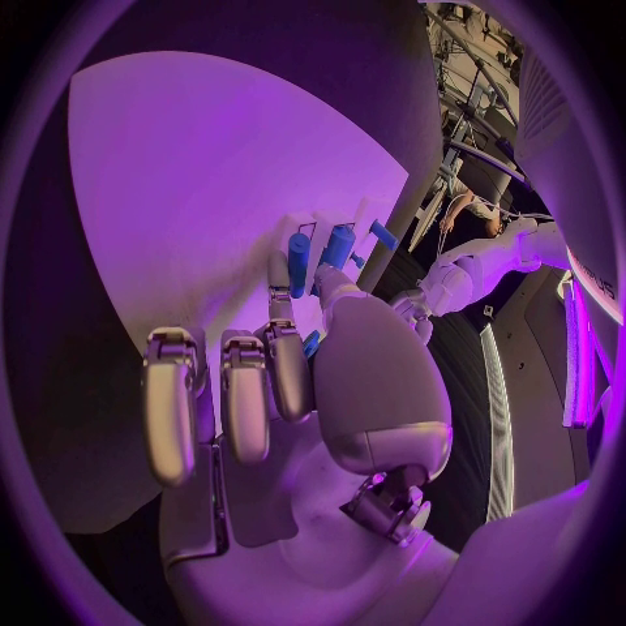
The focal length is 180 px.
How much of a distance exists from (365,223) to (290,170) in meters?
0.146

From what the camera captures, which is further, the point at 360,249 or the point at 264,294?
the point at 360,249

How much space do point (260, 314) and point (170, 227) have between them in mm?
108

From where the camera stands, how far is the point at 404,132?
0.162 m

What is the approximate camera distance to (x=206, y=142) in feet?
0.176

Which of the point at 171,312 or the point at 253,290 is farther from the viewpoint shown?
the point at 253,290

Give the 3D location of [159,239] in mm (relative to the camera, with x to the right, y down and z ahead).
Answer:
(-67, -27, 61)

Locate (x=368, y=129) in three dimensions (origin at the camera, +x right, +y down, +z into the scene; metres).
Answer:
(0.054, -0.130, 0.119)

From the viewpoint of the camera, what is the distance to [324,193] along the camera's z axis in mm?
130

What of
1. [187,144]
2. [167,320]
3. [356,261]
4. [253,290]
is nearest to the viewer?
[187,144]

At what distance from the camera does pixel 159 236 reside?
0.060 metres

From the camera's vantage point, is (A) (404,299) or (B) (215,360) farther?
(A) (404,299)

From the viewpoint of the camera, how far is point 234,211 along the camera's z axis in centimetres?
8.5

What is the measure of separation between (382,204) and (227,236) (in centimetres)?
22.5

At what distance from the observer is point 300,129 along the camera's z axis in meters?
0.081

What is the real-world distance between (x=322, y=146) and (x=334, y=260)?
0.074 m

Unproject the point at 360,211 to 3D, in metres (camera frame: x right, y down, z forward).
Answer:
(0.062, -0.094, 0.188)

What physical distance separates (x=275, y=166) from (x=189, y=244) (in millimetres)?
58

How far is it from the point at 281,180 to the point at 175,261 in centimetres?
7.0

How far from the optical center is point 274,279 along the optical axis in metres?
0.111

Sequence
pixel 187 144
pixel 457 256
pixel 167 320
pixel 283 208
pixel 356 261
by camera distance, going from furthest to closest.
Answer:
1. pixel 457 256
2. pixel 356 261
3. pixel 283 208
4. pixel 167 320
5. pixel 187 144

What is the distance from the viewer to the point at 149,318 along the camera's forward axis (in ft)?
0.243

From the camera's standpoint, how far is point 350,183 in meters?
0.146
